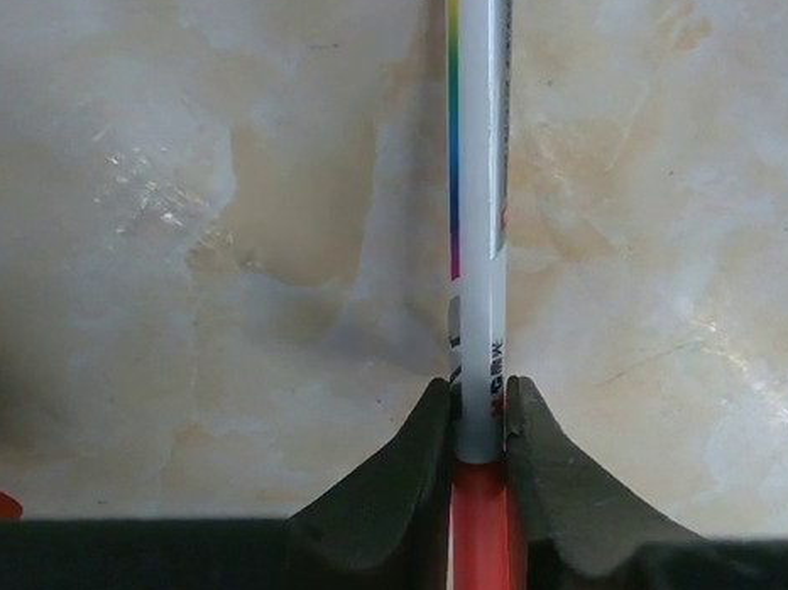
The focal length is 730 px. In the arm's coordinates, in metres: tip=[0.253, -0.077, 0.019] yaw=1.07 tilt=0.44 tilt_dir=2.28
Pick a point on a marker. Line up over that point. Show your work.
Marker: at (467, 85)
Spot straight below the gripper: (474, 368)
Gap right in the image: about -0.003 m
Gap up in the image: about 0.062 m
Image right, in the arm's axes = (cos(yaw), sin(yaw)) = (cos(1.07), sin(1.07)) = (0.480, 0.877)
Image up, in the arm's axes = (-sin(yaw), cos(yaw)) = (-0.877, 0.480)
Move = gap right * image right + gap up * image up = -0.003 * (0.480, 0.877) + 0.062 * (-0.877, 0.480) = (-0.056, 0.027) m
Target = tip + move = (0.253, -0.077) + (-0.056, 0.027) = (0.197, -0.050) m
Distance to move = sqrt((-0.056)^2 + 0.027^2) = 0.062 m
Lined up already (within 0.02 m)? 0.062 >= 0.02, so no
